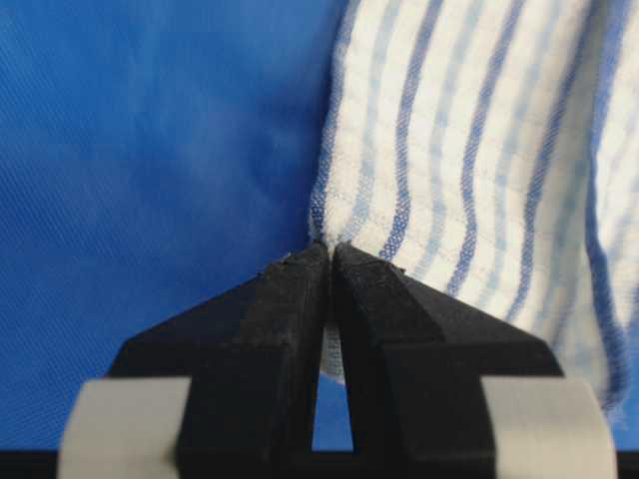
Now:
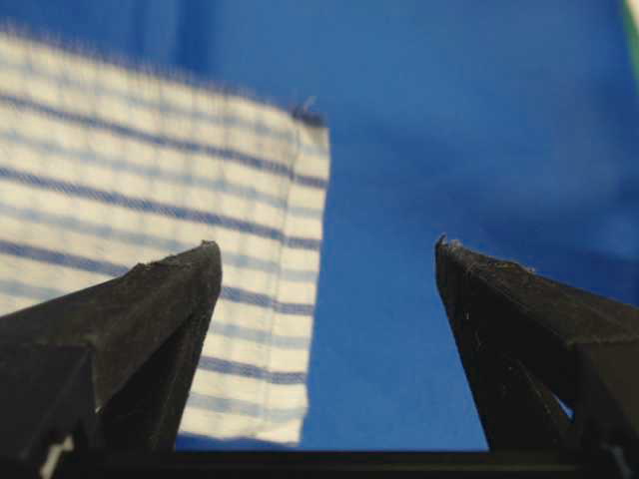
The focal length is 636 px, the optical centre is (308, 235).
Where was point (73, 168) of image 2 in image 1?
out of view
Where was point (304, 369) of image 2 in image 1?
out of view
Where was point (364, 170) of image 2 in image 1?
out of view
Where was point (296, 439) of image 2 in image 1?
out of view
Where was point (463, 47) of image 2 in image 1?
out of view
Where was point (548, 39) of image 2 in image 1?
out of view
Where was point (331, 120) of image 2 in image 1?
out of view
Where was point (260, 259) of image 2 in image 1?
out of view
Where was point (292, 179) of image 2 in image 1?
out of view
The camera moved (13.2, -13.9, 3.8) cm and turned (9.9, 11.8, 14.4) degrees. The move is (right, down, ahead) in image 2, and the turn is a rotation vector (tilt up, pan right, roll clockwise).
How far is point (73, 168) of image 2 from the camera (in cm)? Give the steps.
In image 1: out of view, so can't triangulate
Estimated depth ≈ 25.0 cm
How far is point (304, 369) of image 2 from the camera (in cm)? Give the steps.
In image 1: out of view, so can't triangulate
Estimated depth ≈ 26.1 cm
